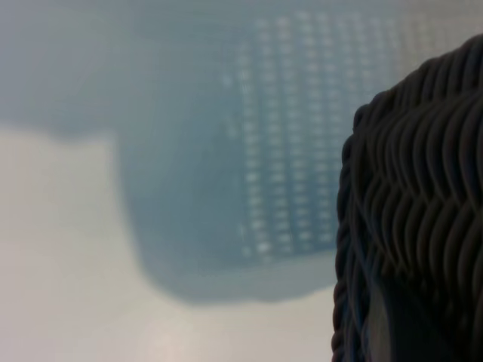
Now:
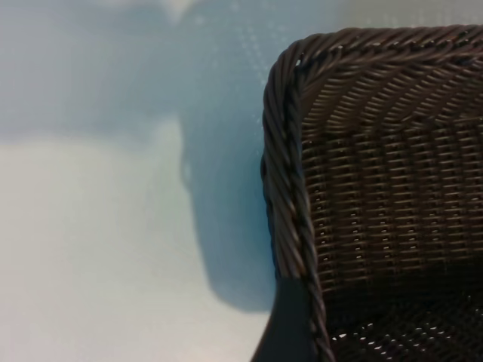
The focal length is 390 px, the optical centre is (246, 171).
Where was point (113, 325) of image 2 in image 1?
[149, 307]
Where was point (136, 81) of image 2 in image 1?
[207, 32]
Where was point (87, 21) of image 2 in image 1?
out of view
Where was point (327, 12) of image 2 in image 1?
out of view
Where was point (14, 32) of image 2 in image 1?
out of view
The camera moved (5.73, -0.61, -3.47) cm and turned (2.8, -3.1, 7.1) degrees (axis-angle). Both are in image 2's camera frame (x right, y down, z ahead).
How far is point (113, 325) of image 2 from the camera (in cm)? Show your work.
In image 1: (149, 307)
Lens distortion: small
Corrected for the turn = (149, 307) rotated by (-2.8, 3.1, -7.1) degrees = (188, 337)
Disparity in x = 188 - 113 = 75 px
Pixels from centre = 188 - 246 = -58 px
Depth = (focal length * move right - pixels from centre * move ahead) / disparity = (390 * 5.73 - (-58) * (-3.47)) / 75 = (2234.7 - 201.26) / 75 = 2033.44 / 75 = 27.1 cm
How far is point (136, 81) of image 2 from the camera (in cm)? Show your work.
In image 1: (207, 32)
Lens distortion: small
Corrected for the turn = (207, 32) rotated by (-2.8, 3.1, -7.1) degrees = (213, 58)
Disparity in x = 213 - 136 = 77 px
Pixels from centre = 213 - 246 = -33 px
Depth = (focal length * move right - pixels from centre * move ahead) / disparity = (390 * 5.73 - (-33) * (-3.47)) / 77 = (2234.7 - 114.51) / 77 = 2120.19 / 77 = 27.5 cm
